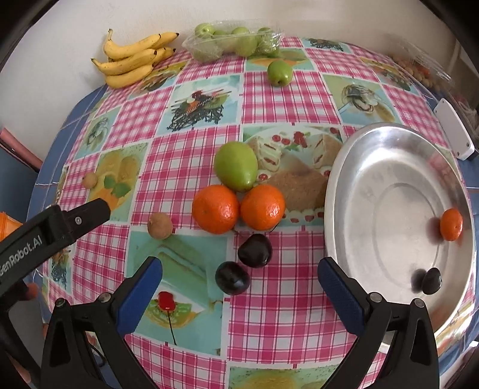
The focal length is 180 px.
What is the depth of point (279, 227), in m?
0.158
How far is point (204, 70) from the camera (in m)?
0.260
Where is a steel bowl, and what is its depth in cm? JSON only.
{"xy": [353, 156], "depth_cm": 14.1}
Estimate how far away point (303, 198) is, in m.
0.162
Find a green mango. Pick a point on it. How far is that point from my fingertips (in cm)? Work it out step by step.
Where the fingertips would meet: at (240, 256), depth ≈ 12.9 cm
Green mango: at (236, 166), depth ≈ 14.6 cm
Ahead = object depth − fingertip depth = 14.6 − 12.9 = 1.7 cm
Right of the fingertips ≈ -0.3 cm
Down from the fingertips ≈ -6.8 cm
Straight-line distance = √(ahead² + right² + down²) = √(1.7² + (-0.3)² + (-6.8)²) = 7.0 cm
